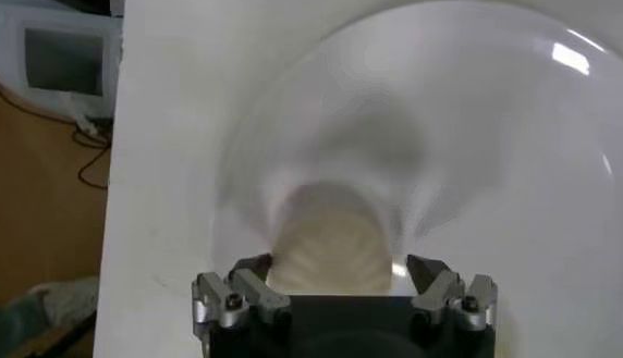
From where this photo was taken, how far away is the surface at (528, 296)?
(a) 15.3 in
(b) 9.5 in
(b) 9.5 in
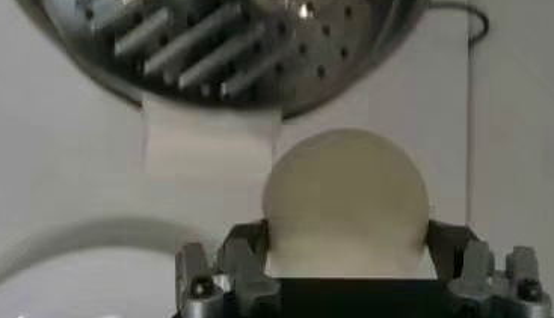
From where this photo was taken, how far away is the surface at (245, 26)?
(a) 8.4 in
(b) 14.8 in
(b) 14.8 in
